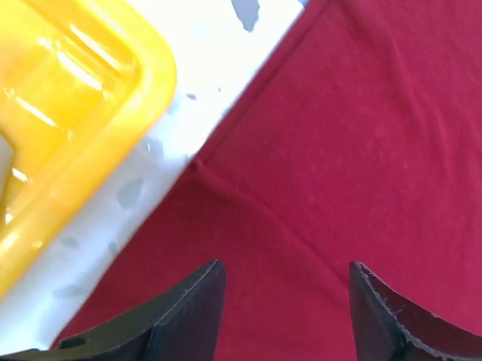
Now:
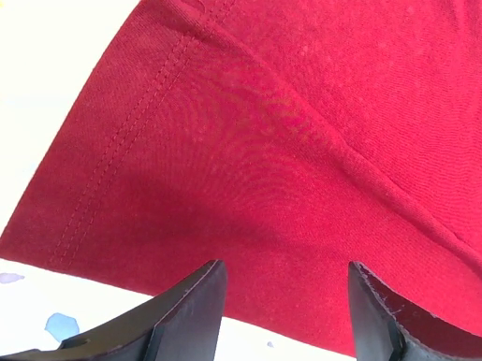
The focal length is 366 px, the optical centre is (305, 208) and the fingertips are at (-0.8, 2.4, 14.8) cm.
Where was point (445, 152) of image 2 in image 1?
[430, 279]
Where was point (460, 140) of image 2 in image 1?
[444, 268]
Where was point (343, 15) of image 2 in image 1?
[347, 173]
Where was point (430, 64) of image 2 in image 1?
[420, 208]
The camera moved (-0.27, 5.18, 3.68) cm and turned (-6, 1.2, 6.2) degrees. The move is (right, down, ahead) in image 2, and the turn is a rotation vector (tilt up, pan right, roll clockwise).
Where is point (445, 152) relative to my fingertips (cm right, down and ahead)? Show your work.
Match in image 1: (430, 279)
Lens distortion: small
Without the rotation = (430, 279) rotated by (6, -1.2, -6.2) degrees = (425, 226)
Parallax in y = 226 - 152 = 74 px
Pixels from centre = 226 - 208 = 18 px
Depth = (focal length · move down - pixels from centre · move ahead) / parallax = (366 · 5.18 - 18 · 3.68) / 74 = (1895.88 - 66.24) / 74 = 1829.64 / 74 = 24.7 cm
Right of the camera = (x - centre x) · depth / focal length = (445 - 305) · 24.7 / 366 = 9.4 cm
Down from the camera = (y - centre y) · depth / focal length = (152 - 208) · 24.7 / 366 = -3.8 cm
Offset = (right, down, depth) - fingertips = (9.4, -3.8, 24.7) - (-0.8, 2.4, 14.8) = (10.2, -6.2, 9.9) cm
If I closed now, would that point be between the fingertips? no
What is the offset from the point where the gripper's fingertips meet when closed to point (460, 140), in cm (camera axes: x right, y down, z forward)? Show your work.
Match in image 1: (444, 268)
Lens distortion: small
Without the rotation = (444, 268) rotated by (6, -1.2, -6.2) degrees = (438, 214)
Parallax in y = 214 - 140 = 74 px
Pixels from centre = 214 - 208 = 6 px
Depth = (focal length · move down - pixels from centre · move ahead) / parallax = (366 · 5.18 - 6 · 3.68) / 74 = (1895.88 - 22.08) / 74 = 1873.8 / 74 = 25.3 cm
Right of the camera ≈ 10.9 cm
Down from the camera ≈ -4.8 cm
Offset = (right, down, depth) - fingertips = (10.9, -4.8, 25.3) - (-0.8, 2.4, 14.8) = (11.7, -7.2, 10.5) cm
If I closed now, would that point be between the fingertips? no
